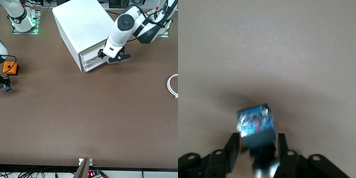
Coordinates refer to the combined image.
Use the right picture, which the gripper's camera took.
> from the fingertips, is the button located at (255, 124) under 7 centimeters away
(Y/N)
Y
